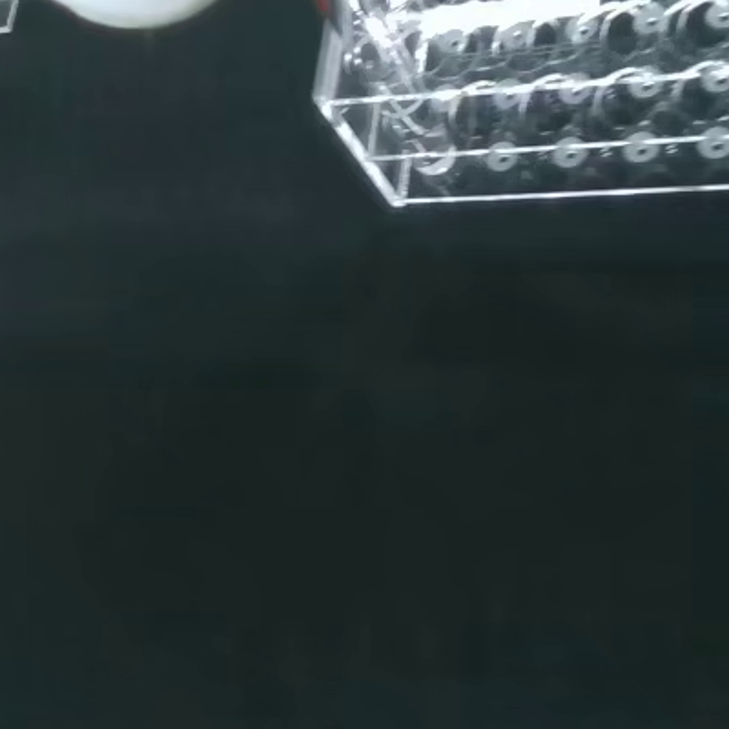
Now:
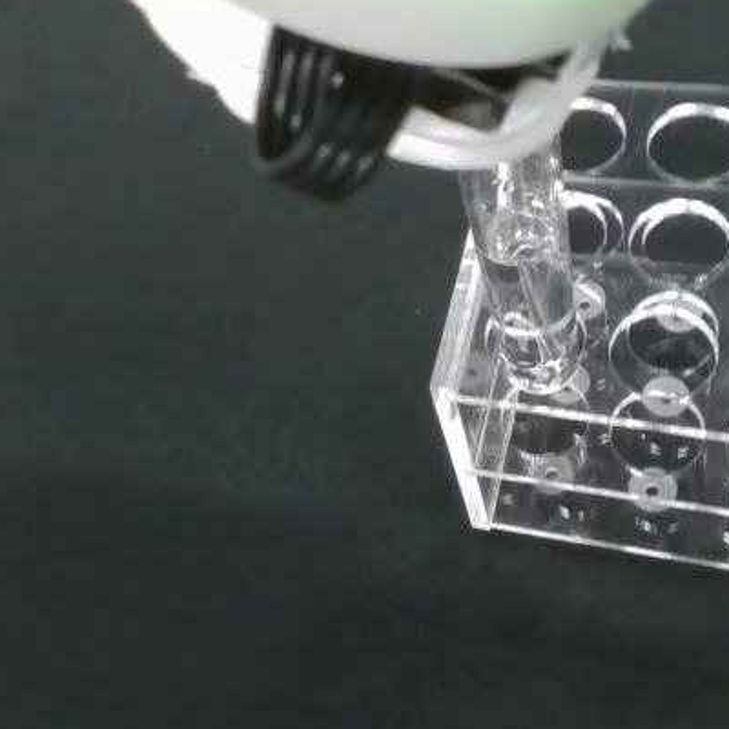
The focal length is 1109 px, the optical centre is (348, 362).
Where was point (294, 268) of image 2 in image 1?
[260, 59]
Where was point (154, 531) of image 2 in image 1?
[192, 251]
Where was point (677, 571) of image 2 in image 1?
[523, 206]
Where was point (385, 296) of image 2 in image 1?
hidden
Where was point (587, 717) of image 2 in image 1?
[470, 305]
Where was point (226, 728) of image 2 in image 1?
[253, 357]
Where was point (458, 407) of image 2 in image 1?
[340, 112]
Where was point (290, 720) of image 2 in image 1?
[291, 345]
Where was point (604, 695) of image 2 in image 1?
[480, 290]
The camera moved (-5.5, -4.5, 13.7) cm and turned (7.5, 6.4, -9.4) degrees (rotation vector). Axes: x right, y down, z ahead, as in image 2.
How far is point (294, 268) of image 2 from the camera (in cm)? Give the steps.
Same point in image 1: (260, 59)
Lens distortion: small
With the camera's turn undone = (260, 59) rotated by (-7.5, -6.4, 9.4) degrees = (177, 187)
Shift in x = 177 - 294 = -117 px
Pixels from centre = 177 - 348 = -171 px
Depth = (focal length * move right - pixels from centre * move ahead) / shift = (1109 * (-5.5) - (-171) * 13.7) / (-117) = (-6099.5 - (-2342.7)) / (-117) = -3756.8 / (-117) = 32.1 cm
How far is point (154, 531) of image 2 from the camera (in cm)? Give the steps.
Same point in image 1: (192, 251)
Lens distortion: small
With the camera's turn undone = (192, 251) rotated by (-7.5, -6.4, 9.4) degrees = (74, 361)
Shift in y = 361 - 531 = -170 px
Pixels from centre = 361 - 362 = -1 px
Depth = (focal length * move down - pixels from centre * move ahead) / shift = (1109 * (-4.5) - (-1) * 13.7) / (-170) = (-4990.5 - (-13.7)) / (-170) = -4976.8 / (-170) = 29.3 cm
